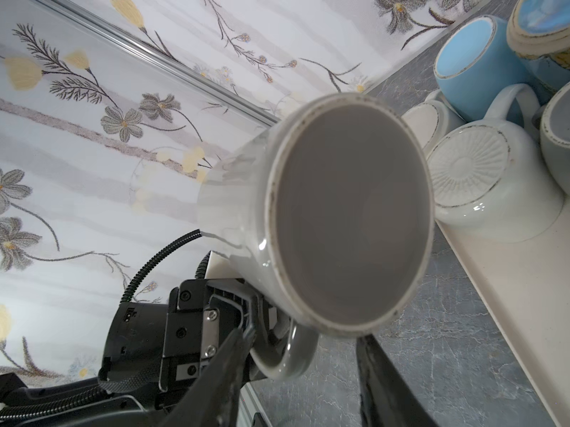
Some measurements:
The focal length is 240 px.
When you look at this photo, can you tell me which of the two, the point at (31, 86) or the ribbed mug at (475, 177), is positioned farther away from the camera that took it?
point at (31, 86)

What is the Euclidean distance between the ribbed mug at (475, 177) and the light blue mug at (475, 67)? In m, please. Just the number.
0.10

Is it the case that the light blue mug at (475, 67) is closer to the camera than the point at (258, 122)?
yes

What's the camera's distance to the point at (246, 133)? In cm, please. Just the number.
82

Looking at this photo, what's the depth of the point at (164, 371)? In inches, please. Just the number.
7

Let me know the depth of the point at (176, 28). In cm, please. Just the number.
63

